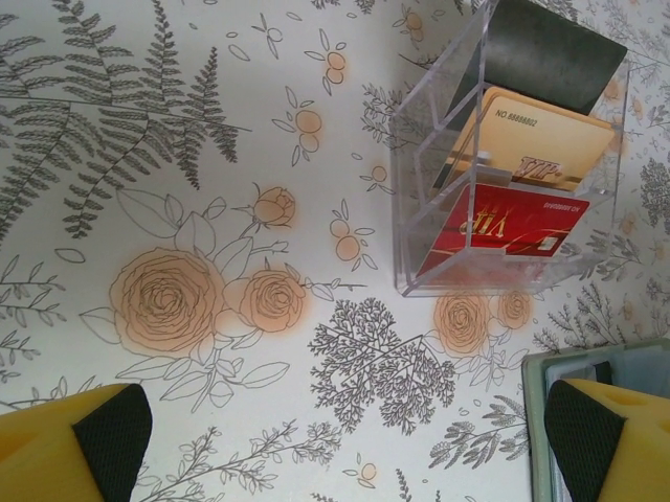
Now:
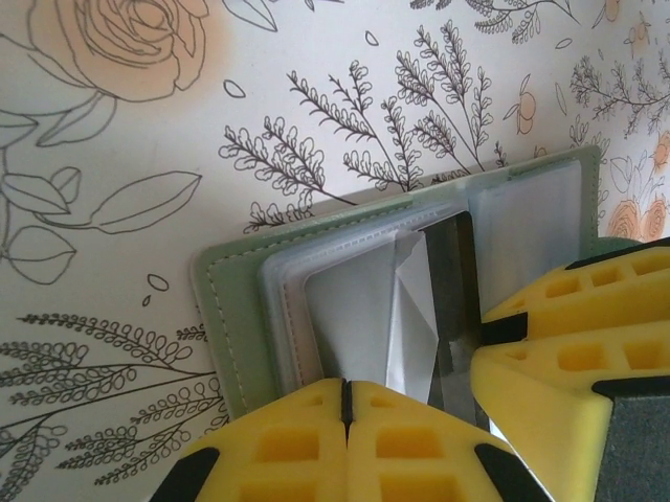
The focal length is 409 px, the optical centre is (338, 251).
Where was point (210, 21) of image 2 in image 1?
[529, 301]
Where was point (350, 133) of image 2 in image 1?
[565, 330]
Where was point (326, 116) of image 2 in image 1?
[558, 325]
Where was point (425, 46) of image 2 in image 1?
[585, 292]
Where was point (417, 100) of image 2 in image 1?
[585, 313]
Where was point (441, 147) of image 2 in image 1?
[595, 331]
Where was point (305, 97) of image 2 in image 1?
[552, 319]
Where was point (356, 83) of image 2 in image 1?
[565, 311]
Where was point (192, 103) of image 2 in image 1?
[526, 327]
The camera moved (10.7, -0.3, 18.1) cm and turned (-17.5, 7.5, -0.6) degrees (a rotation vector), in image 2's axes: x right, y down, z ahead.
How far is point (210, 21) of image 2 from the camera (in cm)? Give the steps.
Match in image 1: (529, 301)
Lens distortion: small
Without the rotation = (529, 301) rotated by (17.5, -7.5, 0.6) degrees = (468, 177)
Shift in x = 468 − 210 = 258 px
Pixels from centre = 468 − 338 = 130 px
Depth = (focal length × move right − pixels from centre × move ahead) ÷ shift = (409 × 10.7 − 130 × 18.1) ÷ 258 = (4376.3 − 2353) ÷ 258 = 2023.3 ÷ 258 = 7.8 cm
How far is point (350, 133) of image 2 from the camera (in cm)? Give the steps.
Match in image 1: (565, 330)
Lens distortion: small
Without the rotation = (565, 330) rotated by (17.5, -7.5, 0.6) degrees = (497, 205)
Shift in x = 497 − 350 = 147 px
Pixels from centre = 497 − 338 = 159 px
Depth = (focal length × move right − pixels from centre × move ahead) ÷ shift = (409 × 10.7 − 159 × 18.1) ÷ 147 = (4376.3 − 2877.9) ÷ 147 = 1498.4 ÷ 147 = 10.2 cm
